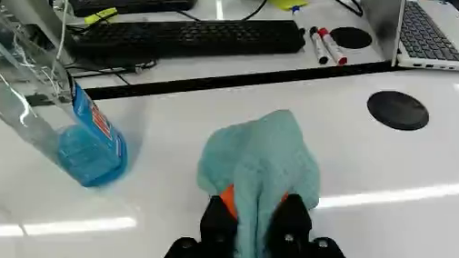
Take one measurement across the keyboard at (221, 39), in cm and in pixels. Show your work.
Real size ≈ 43.8 cm
Edges: (72, 43), (302, 38)
Apparent size = sqrt((302 - 72)^2 + (43 - 38)^2) = 230 px
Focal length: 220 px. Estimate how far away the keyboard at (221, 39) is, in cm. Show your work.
Distance = focal length * real size / apparent size = 220 * 43.8 / 230 = 41.9 cm
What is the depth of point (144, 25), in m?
0.455
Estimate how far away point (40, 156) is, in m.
0.302
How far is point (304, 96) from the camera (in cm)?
36.8
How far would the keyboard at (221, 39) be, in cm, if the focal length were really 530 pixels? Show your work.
Distance = focal length * real size / apparent size = 530 * 43.8 / 230 = 100.9 cm
